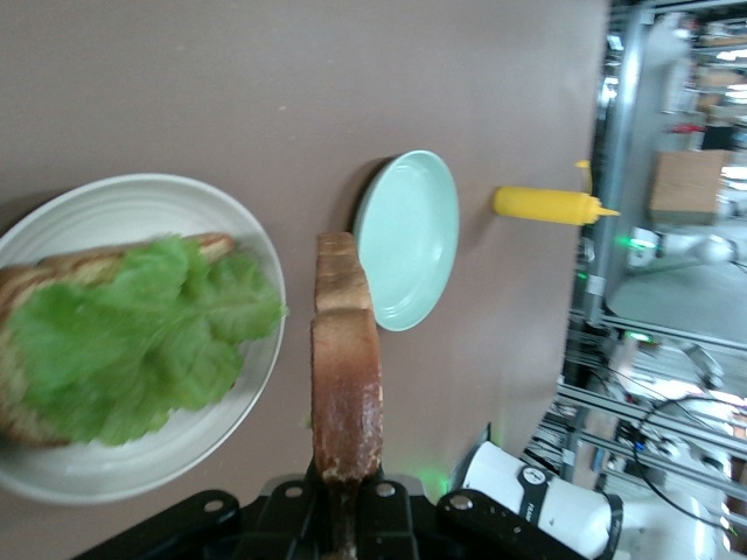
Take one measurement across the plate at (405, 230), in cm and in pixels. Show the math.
True span ≈ 19.5 cm
Opposite edges: (406, 153), (406, 328)
Span in pixels = 328 - 153 = 175 px
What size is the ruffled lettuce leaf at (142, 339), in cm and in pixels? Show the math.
True span ≈ 16.1 cm
Opposite edges: (27, 389), (271, 285)
Span in pixels = √((271 - 27)² + (389 - 285)²) = 265 px
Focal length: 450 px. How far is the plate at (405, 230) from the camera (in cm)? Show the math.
Distance = focal length · true span / span in pixels = 450 · 19.5 / 175 = 50.1 cm
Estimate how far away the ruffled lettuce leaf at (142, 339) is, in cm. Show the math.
Distance = focal length · true span / span in pixels = 450 · 16.1 / 265 = 27.3 cm
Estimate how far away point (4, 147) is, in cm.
22.1
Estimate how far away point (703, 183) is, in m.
2.288
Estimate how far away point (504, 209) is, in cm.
72.6
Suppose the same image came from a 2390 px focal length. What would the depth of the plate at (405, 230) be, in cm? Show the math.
Distance = focal length · true span / span in pixels = 2390 · 19.5 / 175 = 266.3 cm
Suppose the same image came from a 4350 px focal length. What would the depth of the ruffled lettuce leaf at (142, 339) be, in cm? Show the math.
Distance = focal length · true span / span in pixels = 4350 · 16.1 / 265 = 264.3 cm
